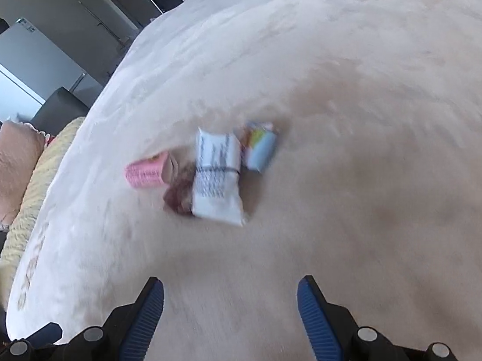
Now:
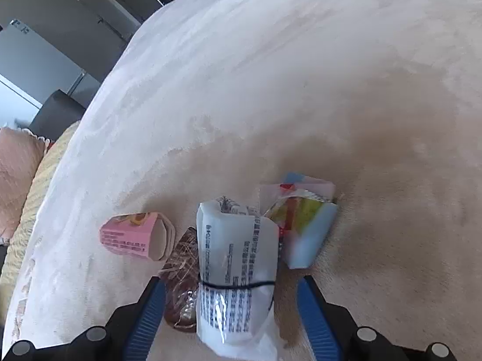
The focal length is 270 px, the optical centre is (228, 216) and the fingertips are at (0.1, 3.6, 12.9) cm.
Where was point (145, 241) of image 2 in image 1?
[159, 170]
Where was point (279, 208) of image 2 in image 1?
[242, 137]
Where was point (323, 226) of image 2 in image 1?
[267, 145]
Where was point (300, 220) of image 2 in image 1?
[253, 141]
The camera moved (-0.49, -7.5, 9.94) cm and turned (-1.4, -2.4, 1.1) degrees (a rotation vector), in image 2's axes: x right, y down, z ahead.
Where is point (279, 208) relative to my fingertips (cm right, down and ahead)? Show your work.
Match in image 1: (242, 137)
Lens distortion: small
Without the rotation = (242, 137) rotated by (1.4, 2.4, -1.1) degrees = (252, 129)
Disparity in y = 129 - 208 = -79 px
Pixels from centre = 129 - 216 = -87 px
Depth = (focal length · move down - pixels from centre · move ahead) / disparity = (270 · (-7.5) - (-87) · 9.94) / (-79) = (-2025 - (-864.78)) / (-79) = -1160.22 / (-79) = 14.7 cm
Right of the camera = (x - centre x) · depth / focal length = (279 - 228) · 14.7 / 270 = 2.8 cm
Down from the camera = (y - centre y) · depth / focal length = (208 - 216) · 14.7 / 270 = -0.4 cm
From the fingertips = (right, down, depth) - fingertips = (2.8, -0.4, 14.7) - (0.1, 3.6, 12.9) = (2.7, -4.0, 1.8) cm
Is that point where the fingertips would close? no
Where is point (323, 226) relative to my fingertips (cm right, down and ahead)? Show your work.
Match in image 1: (267, 145)
Lens distortion: small
Without the rotation = (267, 145) rotated by (1.4, 2.4, -1.1) degrees = (277, 137)
Disparity in y = 137 - 226 = -89 px
Pixels from centre = 137 - 216 = -79 px
Depth = (focal length · move down - pixels from centre · move ahead) / disparity = (270 · (-7.5) - (-79) · 9.94) / (-89) = (-2025 - (-785.26)) / (-89) = -1239.74 / (-89) = 13.9 cm
Right of the camera ≈ 5.1 cm
Down from the camera ≈ 0.5 cm
From the fingertips = (right, down, depth) - fingertips = (5.1, 0.5, 13.9) - (0.1, 3.6, 12.9) = (5.0, -3.1, 1.0) cm
Is that point where the fingertips would close? no
